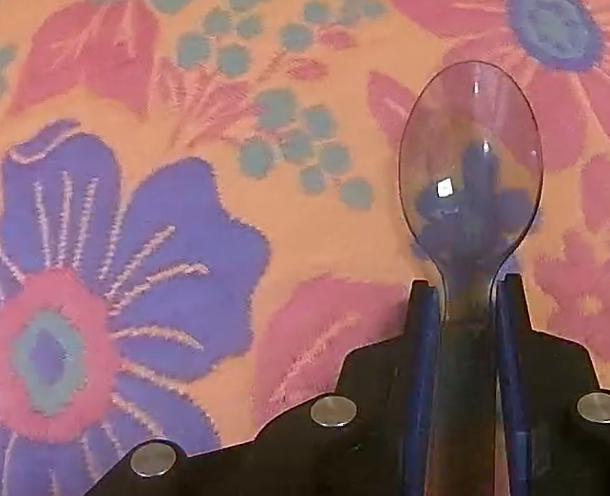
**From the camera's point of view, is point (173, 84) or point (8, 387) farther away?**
point (173, 84)

